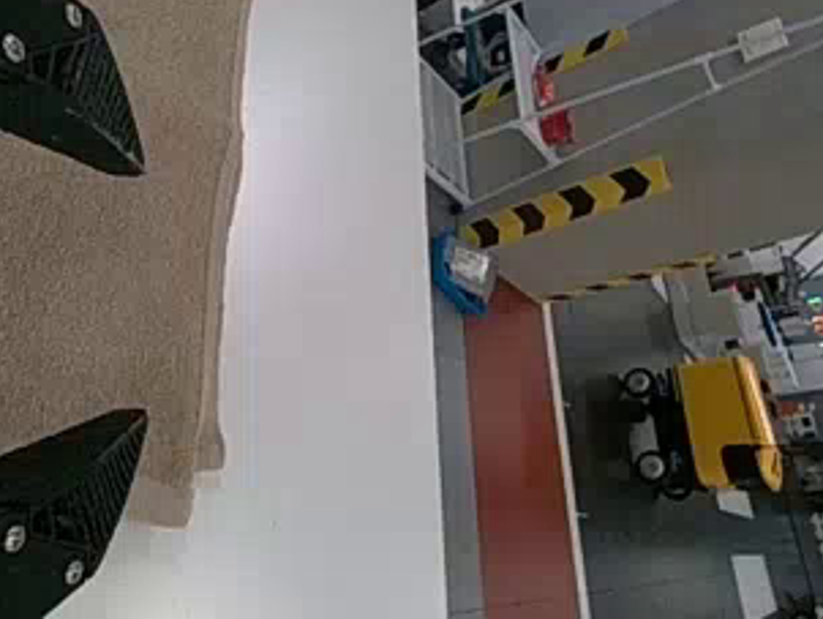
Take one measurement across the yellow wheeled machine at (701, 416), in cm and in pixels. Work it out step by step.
Actual size ≈ 72.6 cm
Endpoints: (695, 364), (710, 488)
Size in pixels = √((710 − 695)² + (488 − 364)²) = 125 px
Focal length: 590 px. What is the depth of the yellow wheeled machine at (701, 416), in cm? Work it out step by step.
Distance = focal length × actual size ÷ size in pixels = 590 × 72.6 ÷ 125 = 342.7 cm
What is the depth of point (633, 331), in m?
4.543
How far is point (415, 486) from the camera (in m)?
0.399
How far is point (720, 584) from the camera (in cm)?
462.3
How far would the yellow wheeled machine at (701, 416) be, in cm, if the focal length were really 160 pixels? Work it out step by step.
Distance = focal length × actual size ÷ size in pixels = 160 × 72.6 ÷ 125 = 92.9 cm
